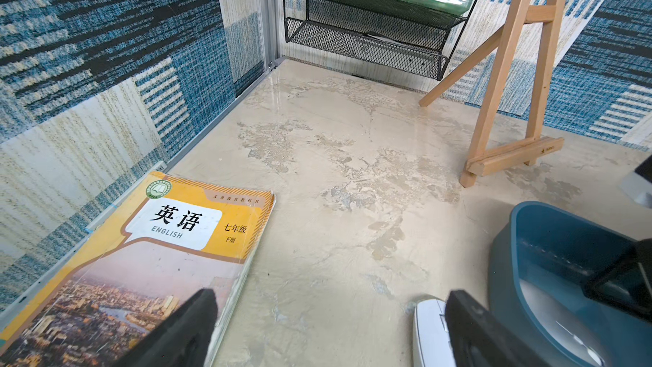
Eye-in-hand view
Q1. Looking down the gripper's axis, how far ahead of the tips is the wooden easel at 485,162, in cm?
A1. 24.2 cm.

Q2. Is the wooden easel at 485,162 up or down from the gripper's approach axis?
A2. Down.

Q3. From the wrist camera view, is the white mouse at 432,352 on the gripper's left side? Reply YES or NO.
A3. NO.

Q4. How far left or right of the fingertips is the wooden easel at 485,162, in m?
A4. Right 0.214 m.

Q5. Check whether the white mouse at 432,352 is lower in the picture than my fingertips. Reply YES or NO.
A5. YES.

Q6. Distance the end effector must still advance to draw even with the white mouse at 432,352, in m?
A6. 0.057 m.

